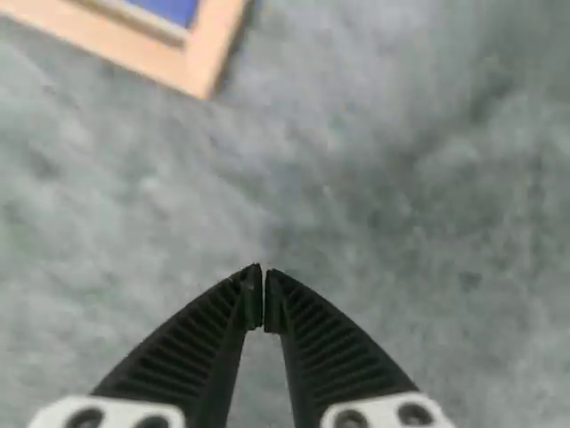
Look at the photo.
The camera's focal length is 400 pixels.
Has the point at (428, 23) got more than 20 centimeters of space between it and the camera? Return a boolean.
false
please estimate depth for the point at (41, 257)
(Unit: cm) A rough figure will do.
13 centimeters
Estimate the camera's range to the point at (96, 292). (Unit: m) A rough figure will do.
0.13 meters
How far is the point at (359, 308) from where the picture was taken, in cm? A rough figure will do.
14 centimeters
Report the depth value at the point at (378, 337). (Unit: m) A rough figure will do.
0.14 meters
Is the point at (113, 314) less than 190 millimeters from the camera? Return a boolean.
true
